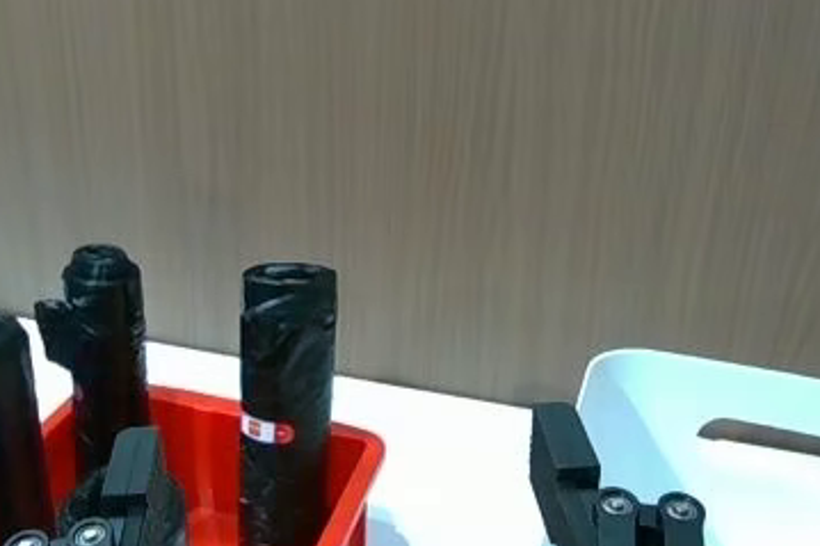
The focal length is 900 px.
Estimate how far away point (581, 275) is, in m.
0.581
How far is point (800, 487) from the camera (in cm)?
45.0
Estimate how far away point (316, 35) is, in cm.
58.8
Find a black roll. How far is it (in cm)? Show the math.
Position in the image: (288, 320)
Endpoints: (243, 427), (327, 427)
Apparent span = 327 − 243 = 84 px
Real span ≈ 4.1 cm
Distance = focal length × real span / apparent span = 900 × 4.1 / 84 = 43.9 cm
